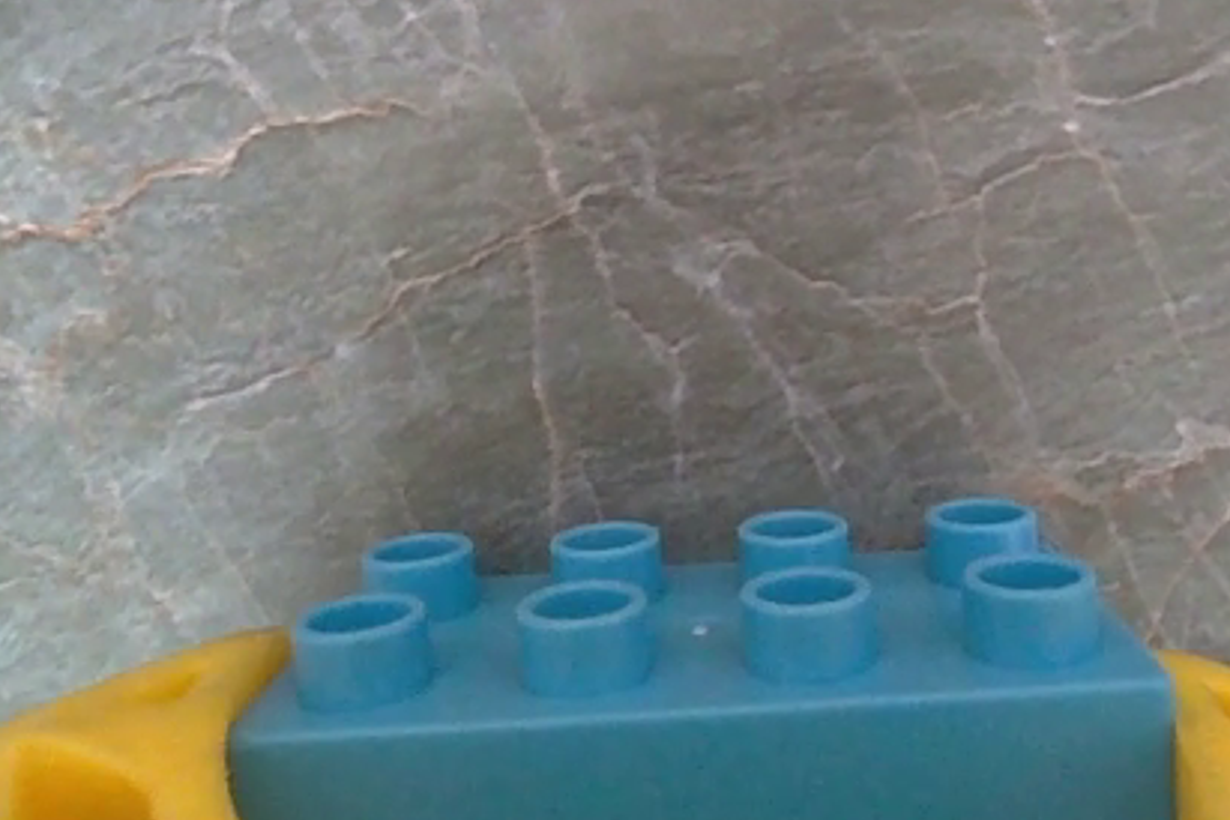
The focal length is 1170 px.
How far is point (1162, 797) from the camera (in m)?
0.07
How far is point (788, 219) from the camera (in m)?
0.10
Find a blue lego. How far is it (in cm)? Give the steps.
Pixel: (617, 767)
Opposite edges: (232, 777), (1170, 717)
Size in pixels = √((1170 − 232)² + (777 − 717)²) = 940 px
Actual size ≈ 5.9 cm
Distance = focal length × actual size ÷ size in pixels = 1170 × 5.9 ÷ 940 = 7.3 cm
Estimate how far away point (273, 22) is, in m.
0.10
